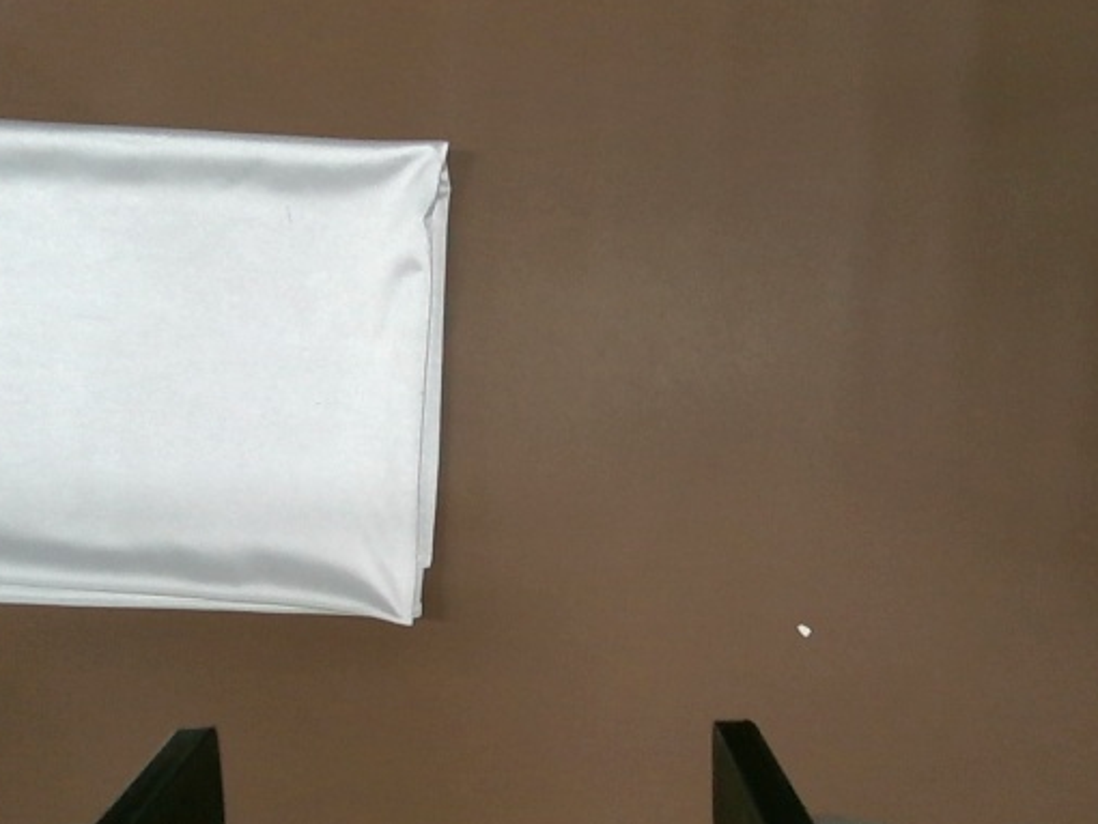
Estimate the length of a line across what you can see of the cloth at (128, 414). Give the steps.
Physical size ≈ 34.6 cm
Edges: (120, 606), (141, 129)
Apparent size = √((141 − 120)² + (606 − 129)²) = 477 px
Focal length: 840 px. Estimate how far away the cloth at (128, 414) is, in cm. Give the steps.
Depth = focal length × physical size / apparent size = 840 × 34.6 / 477 = 60.9 cm
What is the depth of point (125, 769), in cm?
61.5
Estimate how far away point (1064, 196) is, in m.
0.613
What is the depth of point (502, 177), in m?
0.607
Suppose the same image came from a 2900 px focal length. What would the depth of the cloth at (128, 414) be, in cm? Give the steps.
Depth = focal length × physical size / apparent size = 2900 × 34.6 / 477 = 210.4 cm
